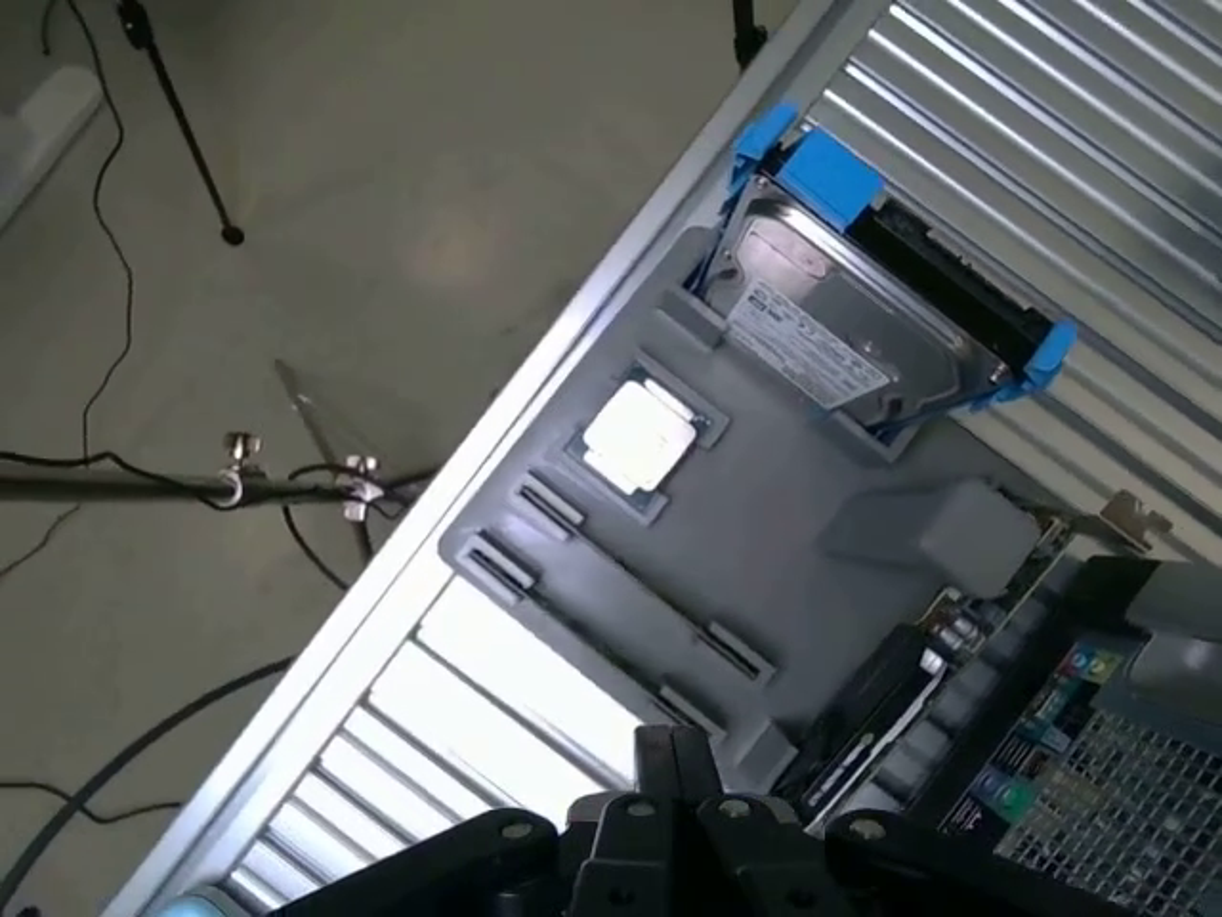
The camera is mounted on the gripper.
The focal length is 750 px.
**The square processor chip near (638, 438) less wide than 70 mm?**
Yes

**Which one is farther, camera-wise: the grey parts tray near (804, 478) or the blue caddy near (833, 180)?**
The grey parts tray

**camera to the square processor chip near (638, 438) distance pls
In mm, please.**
351 mm

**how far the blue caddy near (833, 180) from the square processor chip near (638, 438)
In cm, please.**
16.0 cm

